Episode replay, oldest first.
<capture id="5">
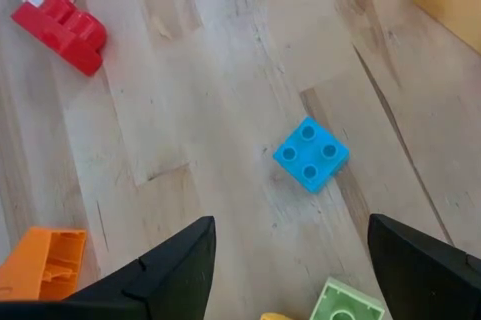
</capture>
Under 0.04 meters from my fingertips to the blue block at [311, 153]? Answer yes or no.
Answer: no
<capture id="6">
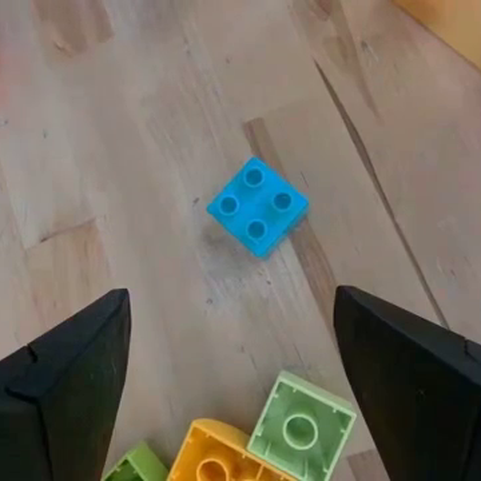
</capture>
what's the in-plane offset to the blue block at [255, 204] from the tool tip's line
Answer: right 0.013 meters / up 0.004 meters
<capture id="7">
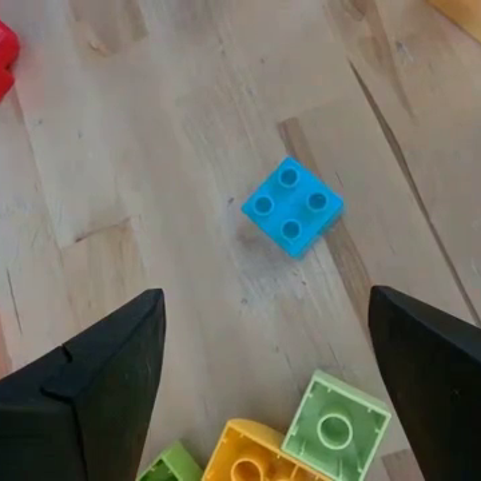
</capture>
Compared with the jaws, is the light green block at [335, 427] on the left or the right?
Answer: right
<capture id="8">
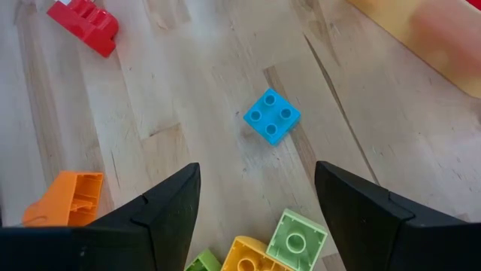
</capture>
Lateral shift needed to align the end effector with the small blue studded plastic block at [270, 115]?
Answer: right 0.013 meters
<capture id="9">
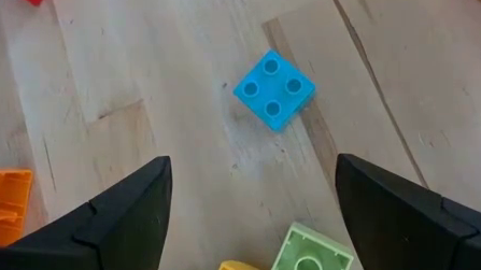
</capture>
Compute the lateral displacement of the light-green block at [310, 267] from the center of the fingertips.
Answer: right 0.029 meters
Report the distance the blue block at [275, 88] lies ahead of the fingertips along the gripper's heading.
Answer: 0.082 meters
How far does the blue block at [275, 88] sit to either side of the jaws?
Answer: right 0.014 meters
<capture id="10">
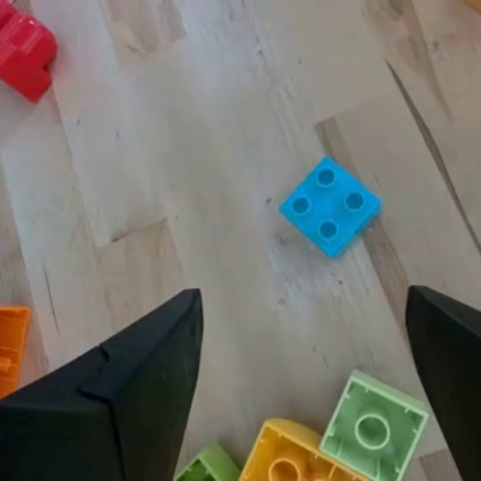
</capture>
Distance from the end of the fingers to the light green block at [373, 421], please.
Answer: 0.085 meters
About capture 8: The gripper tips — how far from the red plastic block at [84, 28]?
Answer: 0.240 meters
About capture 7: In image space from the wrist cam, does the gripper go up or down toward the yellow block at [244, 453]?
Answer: down
